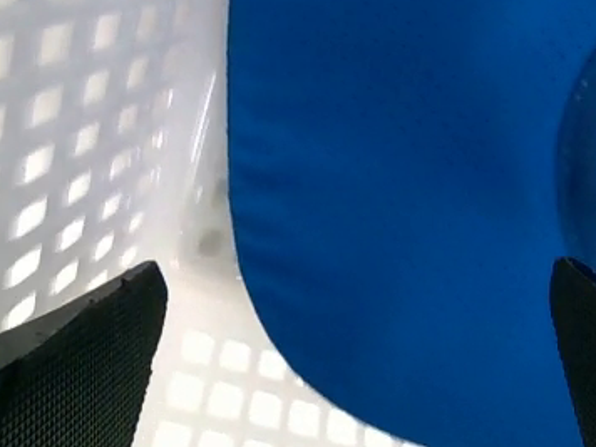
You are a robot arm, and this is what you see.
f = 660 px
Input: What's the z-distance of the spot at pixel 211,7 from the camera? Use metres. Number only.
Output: 0.162
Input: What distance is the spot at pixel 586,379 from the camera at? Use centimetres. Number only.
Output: 12.1
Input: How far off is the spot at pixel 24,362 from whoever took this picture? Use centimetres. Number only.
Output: 9.3
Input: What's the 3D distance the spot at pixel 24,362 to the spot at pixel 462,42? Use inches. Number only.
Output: 4.7
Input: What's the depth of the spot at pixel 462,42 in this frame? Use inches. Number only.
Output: 6.2
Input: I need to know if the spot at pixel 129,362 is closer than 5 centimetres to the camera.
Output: no
